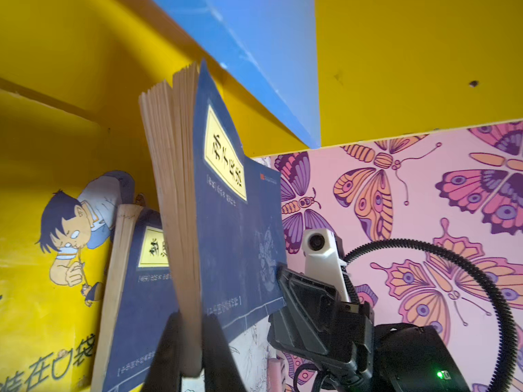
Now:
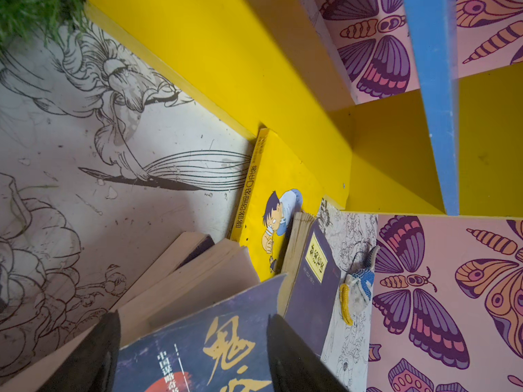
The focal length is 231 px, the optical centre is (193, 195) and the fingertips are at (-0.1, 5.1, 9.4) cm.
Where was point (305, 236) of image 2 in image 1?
[129, 238]
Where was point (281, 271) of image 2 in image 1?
[104, 299]
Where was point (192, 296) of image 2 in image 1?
out of view
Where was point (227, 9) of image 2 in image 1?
out of view
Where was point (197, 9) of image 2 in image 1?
out of view
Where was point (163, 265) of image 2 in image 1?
out of view
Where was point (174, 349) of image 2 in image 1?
out of view
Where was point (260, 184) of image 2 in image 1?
[5, 195]
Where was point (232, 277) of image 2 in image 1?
out of view
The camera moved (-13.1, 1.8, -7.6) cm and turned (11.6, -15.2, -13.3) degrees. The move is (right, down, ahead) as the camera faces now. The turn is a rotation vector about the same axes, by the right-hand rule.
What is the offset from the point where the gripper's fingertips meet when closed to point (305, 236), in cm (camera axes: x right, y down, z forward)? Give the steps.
Match in image 1: (129, 238)
Lens distortion: small
Corrected for the turn = (129, 238) rotated by (-11.6, 15.2, 13.3) degrees = (176, 276)
Shift in x = 176 - 305 = -129 px
Pixels from centre = 176 - 193 = -17 px
Depth = (focal length · move right - pixels from centre · move ahead) / shift = (231 · (-13.1) - (-17) · (-7.6)) / (-129) = (-3026.1 - 129.2) / (-129) = -3155.3 / (-129) = 24.5 cm
Right of the camera ≈ 12.0 cm
Down from the camera ≈ 4.1 cm
Offset = (right, down, depth) - fingertips = (12.0, 4.1, 24.5) - (-0.1, 5.1, 9.4) = (12.1, -1.0, 15.1) cm
If I closed now, would that point be between the fingertips? no
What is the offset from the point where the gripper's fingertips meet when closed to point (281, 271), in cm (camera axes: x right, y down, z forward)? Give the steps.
Match in image 1: (104, 299)
Lens distortion: small
Corrected for the turn = (104, 299) rotated by (-11.6, 15.2, 13.3) degrees = (136, 332)
Shift in x = 136 - 281 = -145 px
Pixels from centre = 136 - 193 = -57 px
Depth = (focal length · move right - pixels from centre · move ahead) / shift = (231 · (-13.1) - (-57) · (-7.6)) / (-145) = (-3026.1 - 433.2) / (-145) = -3459.3 / (-145) = 23.9 cm
Right of the camera ≈ 9.2 cm
Down from the camera ≈ 7.4 cm
Offset = (right, down, depth) - fingertips = (9.2, 7.4, 23.9) - (-0.1, 5.1, 9.4) = (9.3, 2.3, 14.5) cm
If I closed now, would that point be between the fingertips? no
